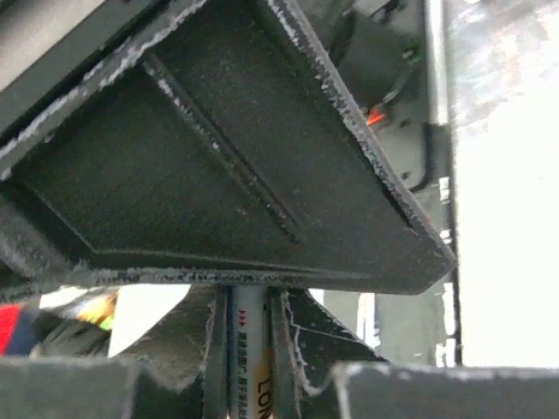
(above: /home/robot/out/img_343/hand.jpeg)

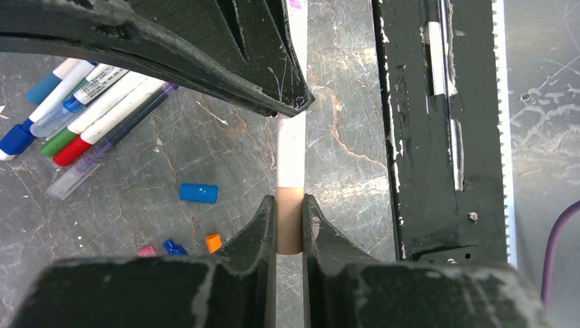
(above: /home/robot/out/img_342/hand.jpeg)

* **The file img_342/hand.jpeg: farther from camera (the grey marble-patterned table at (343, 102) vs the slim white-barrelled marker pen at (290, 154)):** the grey marble-patterned table
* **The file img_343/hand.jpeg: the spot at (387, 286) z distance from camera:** 4.6 in
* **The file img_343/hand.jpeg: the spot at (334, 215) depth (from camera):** 4.3 in
